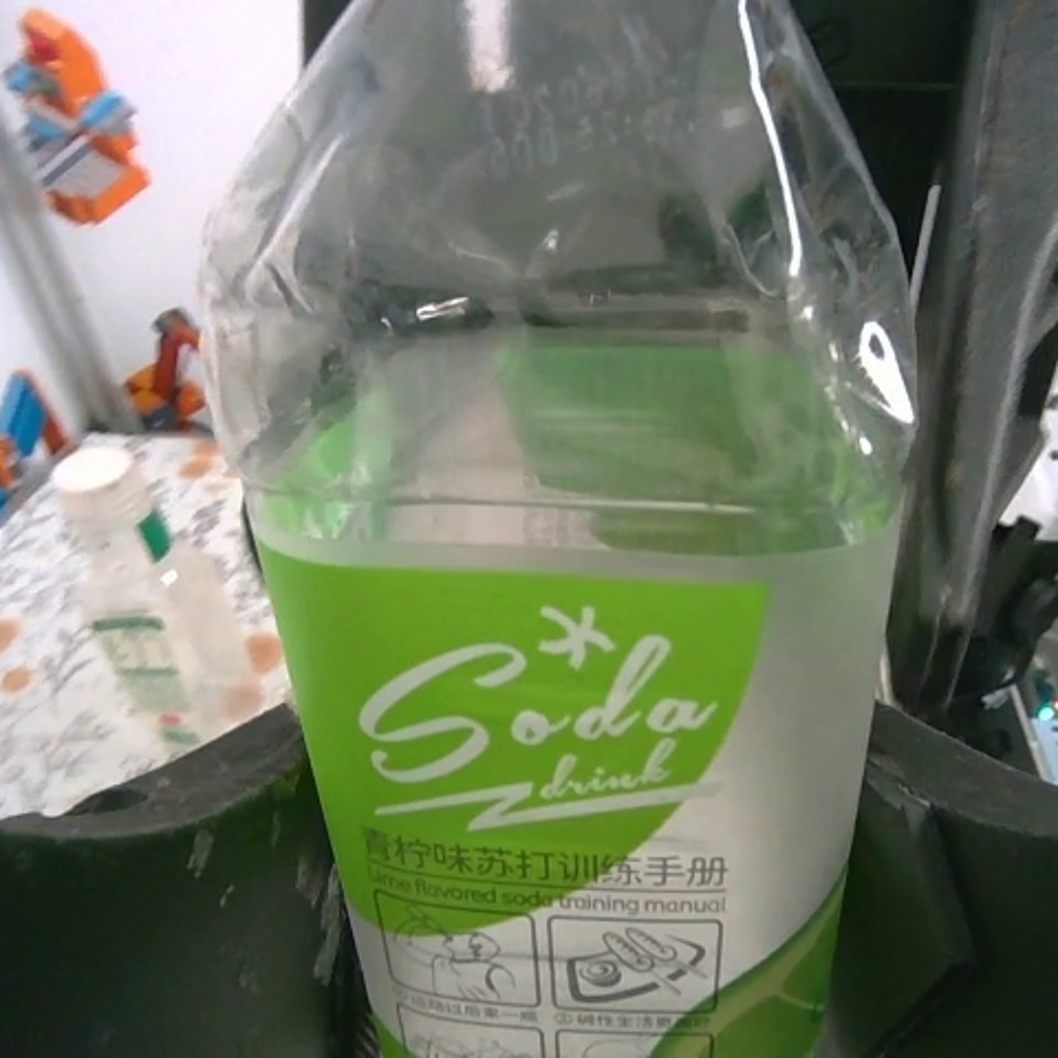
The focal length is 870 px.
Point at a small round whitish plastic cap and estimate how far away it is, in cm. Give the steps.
Location: (100, 486)
Edge pixels: (101, 448), (101, 525)
Size in the image = 525 - 448 = 77 px
Actual size: about 3.9 cm
Depth = focal length * actual size / size in the image = 870 * 3.9 / 77 = 44.1 cm
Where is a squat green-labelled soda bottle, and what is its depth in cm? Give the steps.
Location: (545, 794)
Edge pixels: (256, 529), (895, 529)
Size in the image = 895 - 256 = 639 px
Actual size: about 5.3 cm
Depth = focal length * actual size / size in the image = 870 * 5.3 / 639 = 7.2 cm
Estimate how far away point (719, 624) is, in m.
0.067
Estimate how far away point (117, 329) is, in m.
0.833
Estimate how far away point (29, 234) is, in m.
0.757
